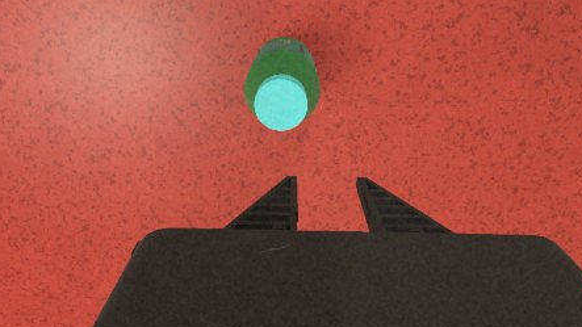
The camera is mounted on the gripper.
Prompt: How far ahead of the fingertips is the bottle, measured along the gripper's pointing direction?
Response: 3.2 inches forward.

Prompt: I need to point straight at the bottle. How much left/right, how much up/down?
Response: About 0.7 inches to the left and 0.6 inches up.

Prompt: Ignoring left-right and up-down, how far ahead of the fingers along the gripper's axis is point (494, 54)?
Response: Around 7.4 inches forward.

Prompt: left or right to line up w/ point (494, 54)?
Response: Right, I think.

